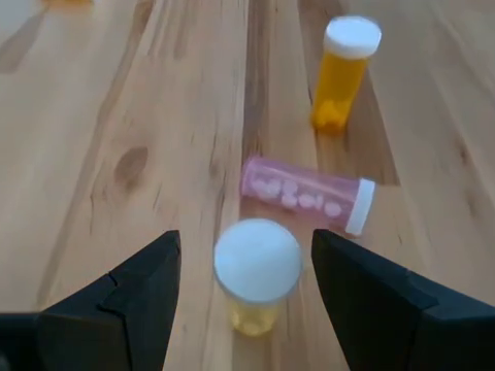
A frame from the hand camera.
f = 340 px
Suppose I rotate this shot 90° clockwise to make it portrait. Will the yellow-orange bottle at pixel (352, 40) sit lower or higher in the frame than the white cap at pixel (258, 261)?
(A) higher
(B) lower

B

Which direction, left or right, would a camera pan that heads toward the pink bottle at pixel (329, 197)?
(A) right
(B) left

A

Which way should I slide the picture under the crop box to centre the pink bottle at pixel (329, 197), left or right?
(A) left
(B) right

A

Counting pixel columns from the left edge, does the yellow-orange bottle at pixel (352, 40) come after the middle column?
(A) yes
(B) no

A

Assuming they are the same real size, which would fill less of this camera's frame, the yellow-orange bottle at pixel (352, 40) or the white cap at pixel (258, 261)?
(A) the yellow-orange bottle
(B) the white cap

A

